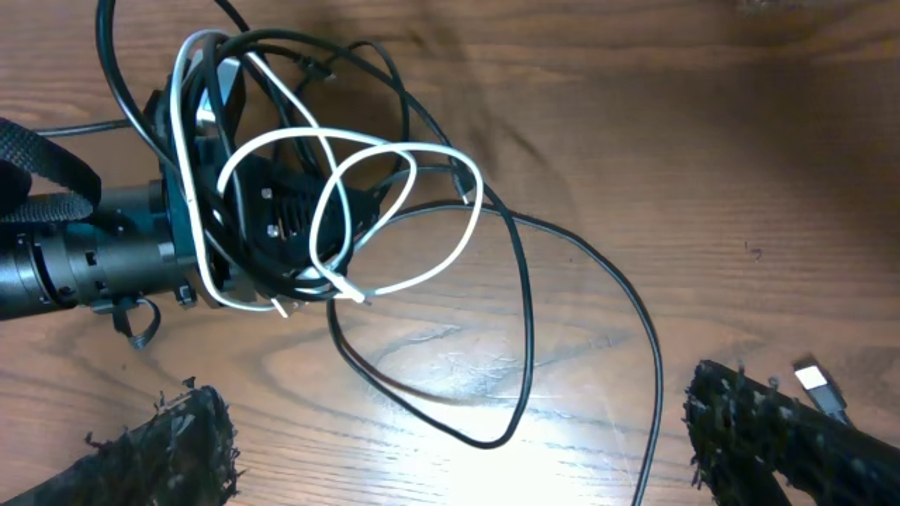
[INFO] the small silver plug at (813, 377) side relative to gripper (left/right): right
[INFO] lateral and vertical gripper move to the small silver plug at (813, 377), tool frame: right by 22.8 centimetres; down by 11.7 centimetres
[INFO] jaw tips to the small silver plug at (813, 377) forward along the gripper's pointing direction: 15.3 centimetres
